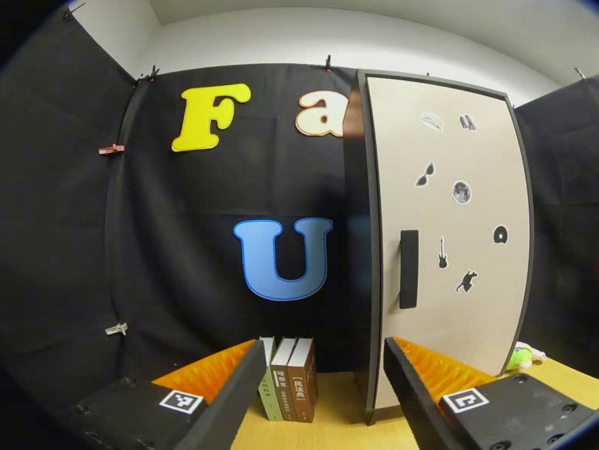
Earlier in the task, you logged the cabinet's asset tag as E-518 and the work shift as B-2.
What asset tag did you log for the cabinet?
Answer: The cabinet's asset tag was E-518.
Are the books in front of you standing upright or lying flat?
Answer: Standing upright
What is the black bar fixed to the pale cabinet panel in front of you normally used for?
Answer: Gripping to move the door
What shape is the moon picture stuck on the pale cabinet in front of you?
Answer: Round
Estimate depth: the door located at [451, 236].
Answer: Close to 0.381 metres.
